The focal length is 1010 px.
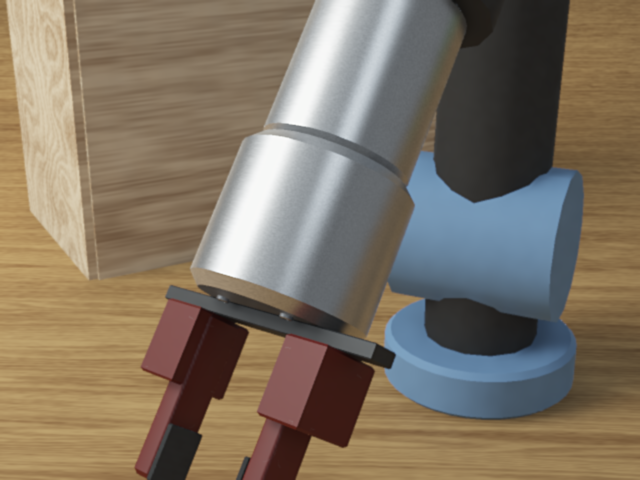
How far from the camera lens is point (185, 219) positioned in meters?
0.91

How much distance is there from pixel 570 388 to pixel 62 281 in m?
0.45

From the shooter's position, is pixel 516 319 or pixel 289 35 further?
pixel 289 35

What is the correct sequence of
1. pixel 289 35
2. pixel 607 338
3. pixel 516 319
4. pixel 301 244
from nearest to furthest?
1. pixel 301 244
2. pixel 516 319
3. pixel 607 338
4. pixel 289 35

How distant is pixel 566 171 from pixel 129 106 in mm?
379

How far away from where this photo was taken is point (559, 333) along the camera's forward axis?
0.72m

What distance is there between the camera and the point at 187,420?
38.2 centimetres

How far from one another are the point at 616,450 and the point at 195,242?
0.43m

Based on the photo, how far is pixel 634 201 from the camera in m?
1.08

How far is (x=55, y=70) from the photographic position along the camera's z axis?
86.0 cm

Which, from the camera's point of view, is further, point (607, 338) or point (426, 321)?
point (607, 338)

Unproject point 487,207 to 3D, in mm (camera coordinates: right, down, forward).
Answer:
(107, -21, 646)

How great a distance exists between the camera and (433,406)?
2.230ft

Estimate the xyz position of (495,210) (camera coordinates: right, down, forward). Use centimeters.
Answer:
(11.2, -1.9, 64.4)

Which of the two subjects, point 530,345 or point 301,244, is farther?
point 530,345

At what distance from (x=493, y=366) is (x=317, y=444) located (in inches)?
5.03

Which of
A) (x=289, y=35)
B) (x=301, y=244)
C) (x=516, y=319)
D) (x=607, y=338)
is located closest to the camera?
(x=301, y=244)

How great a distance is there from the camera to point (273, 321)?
1.201 feet

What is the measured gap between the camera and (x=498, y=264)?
2.104ft

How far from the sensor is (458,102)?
64.2cm

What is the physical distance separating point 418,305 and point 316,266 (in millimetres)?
422

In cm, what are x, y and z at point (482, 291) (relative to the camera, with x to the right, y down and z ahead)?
(10.5, 3.3, 65.7)

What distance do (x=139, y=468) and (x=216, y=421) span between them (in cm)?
30.0
